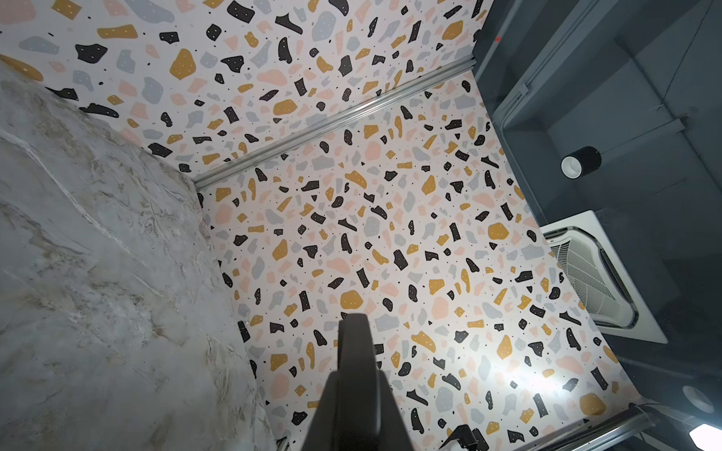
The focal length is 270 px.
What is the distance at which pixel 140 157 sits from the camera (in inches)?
22.36

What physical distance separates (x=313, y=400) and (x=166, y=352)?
435mm

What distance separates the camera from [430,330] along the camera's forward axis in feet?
2.563

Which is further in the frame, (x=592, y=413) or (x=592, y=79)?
(x=592, y=79)

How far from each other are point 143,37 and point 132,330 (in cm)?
43.6

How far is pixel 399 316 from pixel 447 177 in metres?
0.432

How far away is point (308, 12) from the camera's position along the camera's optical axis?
1.743 ft

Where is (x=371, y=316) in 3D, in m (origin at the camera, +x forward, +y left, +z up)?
(0.781, -0.031, -0.251)

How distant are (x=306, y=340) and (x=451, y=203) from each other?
1.924ft

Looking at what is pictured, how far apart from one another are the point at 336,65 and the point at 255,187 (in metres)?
0.404

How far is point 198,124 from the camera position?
2.108 ft

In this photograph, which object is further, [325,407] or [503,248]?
[503,248]

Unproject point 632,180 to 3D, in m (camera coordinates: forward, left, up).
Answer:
(2.359, -2.297, 0.355)

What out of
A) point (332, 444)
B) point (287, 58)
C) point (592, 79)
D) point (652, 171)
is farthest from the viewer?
point (592, 79)

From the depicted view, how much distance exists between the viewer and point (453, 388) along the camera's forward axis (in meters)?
0.747

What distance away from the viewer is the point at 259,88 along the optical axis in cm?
63.5

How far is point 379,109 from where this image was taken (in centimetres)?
87.4

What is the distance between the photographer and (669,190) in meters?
2.149

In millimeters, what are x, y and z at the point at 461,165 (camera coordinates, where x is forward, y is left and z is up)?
(880, -320, 177)

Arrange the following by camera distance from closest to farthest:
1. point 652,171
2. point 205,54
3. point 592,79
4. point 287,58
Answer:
point 205,54
point 287,58
point 652,171
point 592,79

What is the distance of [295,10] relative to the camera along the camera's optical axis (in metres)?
0.517

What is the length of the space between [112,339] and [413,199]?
2.435 ft

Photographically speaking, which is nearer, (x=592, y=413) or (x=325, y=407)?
(x=325, y=407)
